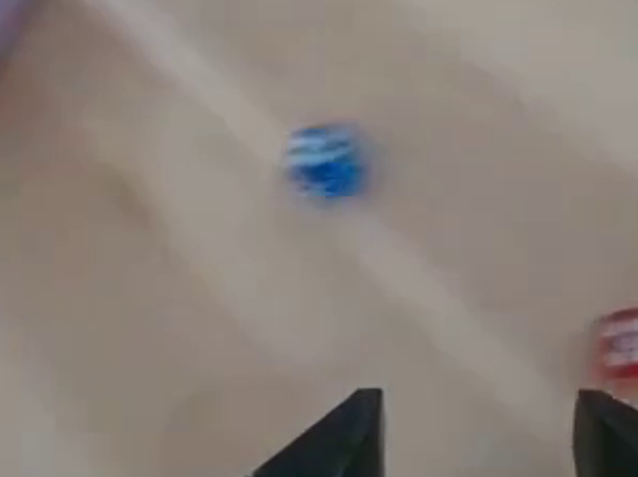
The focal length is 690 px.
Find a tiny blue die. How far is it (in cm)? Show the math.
Location: (326, 157)
Edges: (286, 161), (364, 161)
Size in the image = 364 - 286 = 78 px
Actual size ~ 2.0 cm
Depth = focal length * actual size / size in the image = 690 * 2.0 / 78 = 17.7 cm
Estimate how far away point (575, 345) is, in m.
0.156
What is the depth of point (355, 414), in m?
0.094
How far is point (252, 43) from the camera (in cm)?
20.2
